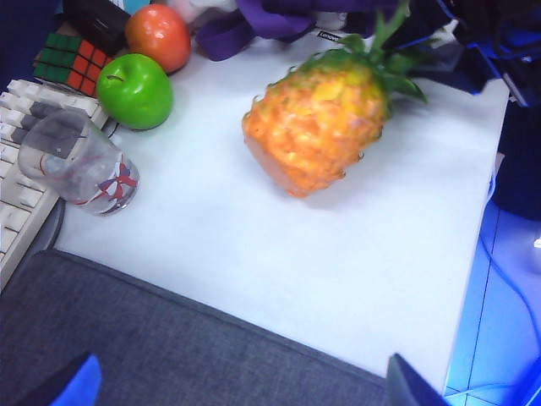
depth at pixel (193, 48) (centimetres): 51.0
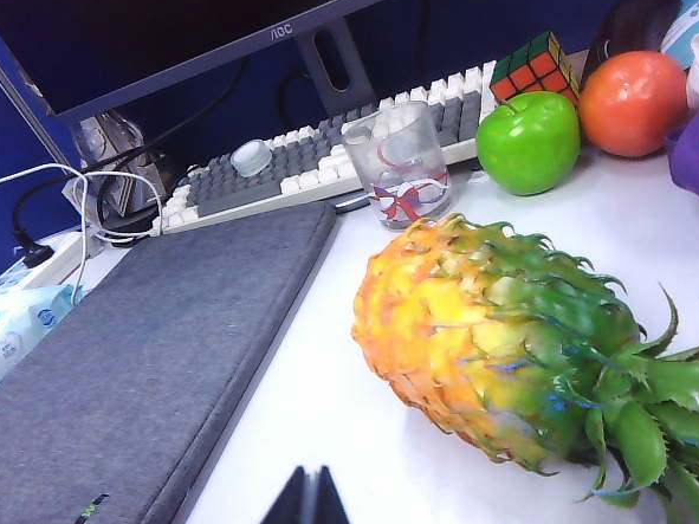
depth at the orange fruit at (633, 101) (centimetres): 37.8
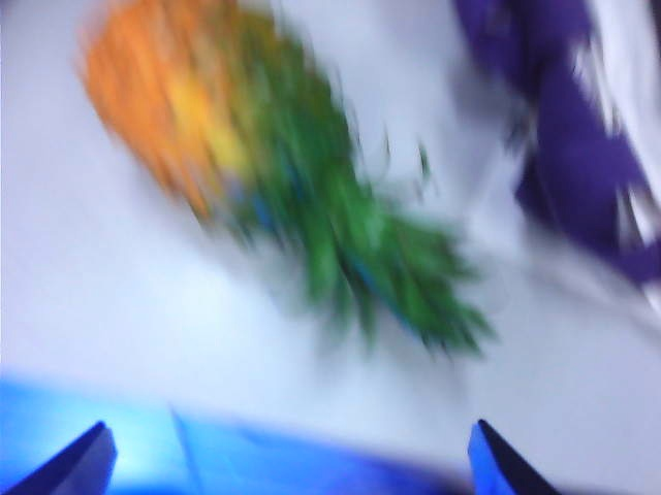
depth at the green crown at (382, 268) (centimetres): 20.5
